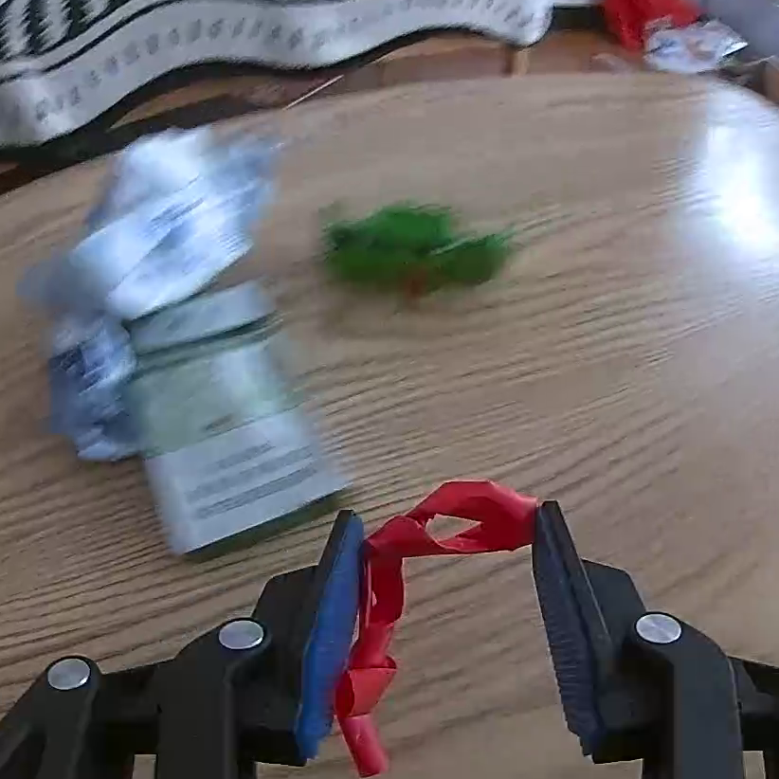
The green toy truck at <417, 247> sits 8.7 in from the camera.
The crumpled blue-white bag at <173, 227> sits 7.3 in from the camera.
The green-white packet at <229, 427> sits 7.1 in from the camera.
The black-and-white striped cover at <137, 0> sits 22.7 in from the camera.
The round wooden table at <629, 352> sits 9.2 in from the camera.
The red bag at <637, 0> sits 66.8 in from the camera.
